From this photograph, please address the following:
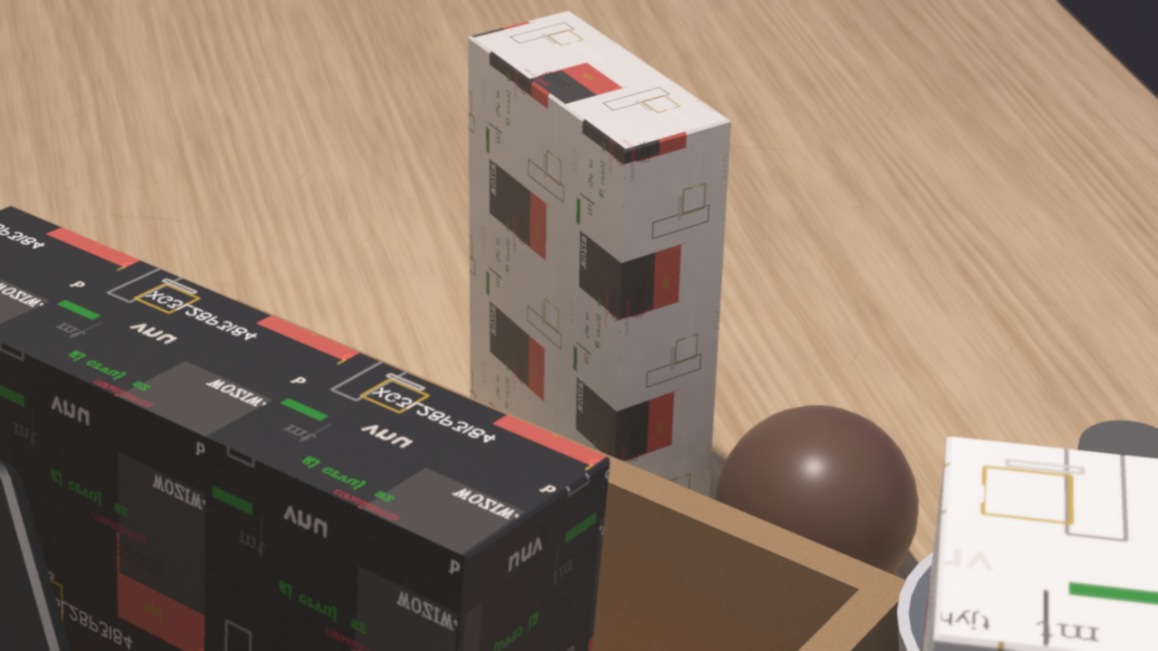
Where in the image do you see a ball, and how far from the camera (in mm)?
(826, 483), 766 mm

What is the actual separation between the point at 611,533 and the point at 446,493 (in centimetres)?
19.7

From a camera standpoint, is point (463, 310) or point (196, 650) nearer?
point (196, 650)

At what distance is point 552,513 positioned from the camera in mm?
558

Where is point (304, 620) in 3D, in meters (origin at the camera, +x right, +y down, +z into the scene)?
(-0.065, 0.070, 0.571)

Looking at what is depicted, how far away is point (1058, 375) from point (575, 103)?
0.876 feet

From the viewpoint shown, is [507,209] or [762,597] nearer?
[762,597]

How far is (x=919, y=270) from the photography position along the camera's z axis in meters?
0.993

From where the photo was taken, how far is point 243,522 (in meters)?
0.571

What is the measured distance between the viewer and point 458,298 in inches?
38.11

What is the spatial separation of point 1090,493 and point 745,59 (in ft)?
2.519

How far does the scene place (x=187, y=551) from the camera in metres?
0.587

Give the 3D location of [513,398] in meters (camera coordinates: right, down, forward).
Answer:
(-0.023, 0.025, 0.844)

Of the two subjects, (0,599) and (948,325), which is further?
(948,325)

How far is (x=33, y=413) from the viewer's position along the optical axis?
60.4cm

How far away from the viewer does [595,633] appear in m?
0.771

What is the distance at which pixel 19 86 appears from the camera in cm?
111.9

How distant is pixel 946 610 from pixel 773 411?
52.6cm
